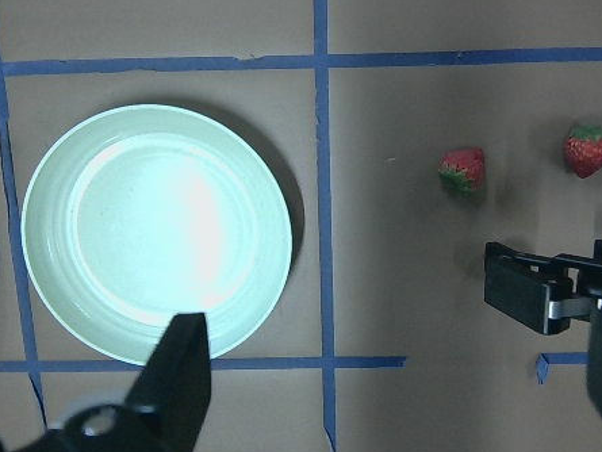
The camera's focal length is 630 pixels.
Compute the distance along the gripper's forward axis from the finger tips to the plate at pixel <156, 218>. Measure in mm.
307 millimetres
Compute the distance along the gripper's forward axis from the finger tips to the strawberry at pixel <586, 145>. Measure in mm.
289 millimetres
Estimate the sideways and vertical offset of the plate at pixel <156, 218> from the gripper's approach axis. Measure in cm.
16.5 centimetres left, then 5.8 centimetres down
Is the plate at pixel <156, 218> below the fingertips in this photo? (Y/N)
N
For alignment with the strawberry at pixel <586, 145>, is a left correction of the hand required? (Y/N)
N
